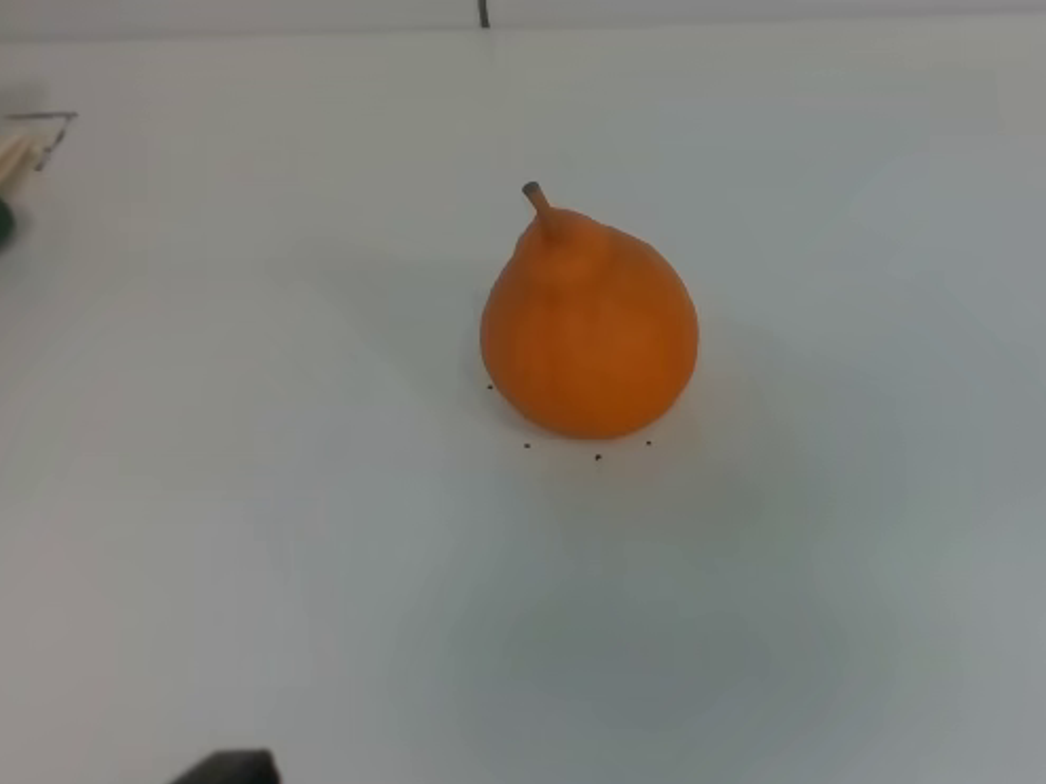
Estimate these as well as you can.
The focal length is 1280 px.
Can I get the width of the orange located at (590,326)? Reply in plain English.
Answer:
The width across the orange located at (590,326) works out to 8.0 cm.
